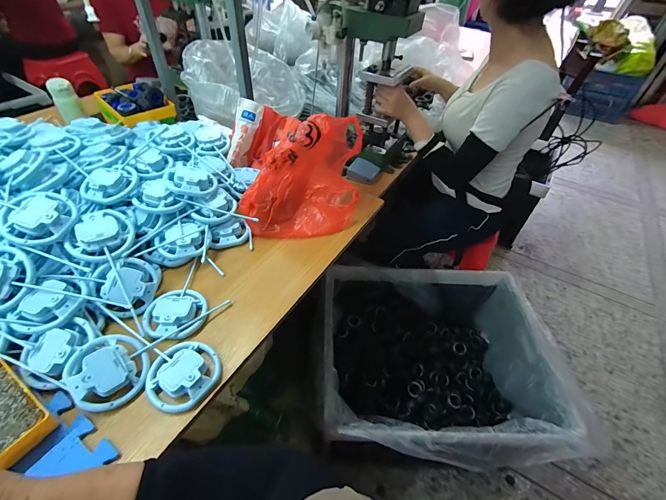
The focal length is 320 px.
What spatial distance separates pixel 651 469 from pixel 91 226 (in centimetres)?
196.8

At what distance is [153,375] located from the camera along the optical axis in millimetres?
487

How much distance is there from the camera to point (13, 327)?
19.42 inches

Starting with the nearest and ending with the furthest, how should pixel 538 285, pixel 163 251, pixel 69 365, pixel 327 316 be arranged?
pixel 69 365
pixel 163 251
pixel 327 316
pixel 538 285

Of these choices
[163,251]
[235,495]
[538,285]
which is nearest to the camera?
[235,495]

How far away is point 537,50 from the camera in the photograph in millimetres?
836

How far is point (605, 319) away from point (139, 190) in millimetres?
2114

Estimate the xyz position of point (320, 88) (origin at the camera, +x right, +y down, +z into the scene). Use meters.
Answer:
(-0.044, -0.591, 1.164)

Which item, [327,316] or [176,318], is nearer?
[176,318]

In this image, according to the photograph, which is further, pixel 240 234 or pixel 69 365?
pixel 240 234

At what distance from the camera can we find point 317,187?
0.756 metres

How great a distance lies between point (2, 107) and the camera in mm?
1870

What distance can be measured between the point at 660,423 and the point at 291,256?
175.2 centimetres

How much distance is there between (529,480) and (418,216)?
1.012 metres

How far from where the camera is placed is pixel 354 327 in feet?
3.560

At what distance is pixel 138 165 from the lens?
681 millimetres

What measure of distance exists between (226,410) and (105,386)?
0.344m

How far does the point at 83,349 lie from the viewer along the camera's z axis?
0.476 m

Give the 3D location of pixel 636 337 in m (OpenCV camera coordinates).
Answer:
(1.572, 0.453, 1.650)

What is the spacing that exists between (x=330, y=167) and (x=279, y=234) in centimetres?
20.5

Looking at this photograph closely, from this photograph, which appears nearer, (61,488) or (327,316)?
(61,488)

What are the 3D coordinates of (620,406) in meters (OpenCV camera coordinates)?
(1.234, 0.672, 1.366)

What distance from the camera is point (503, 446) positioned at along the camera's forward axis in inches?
30.89
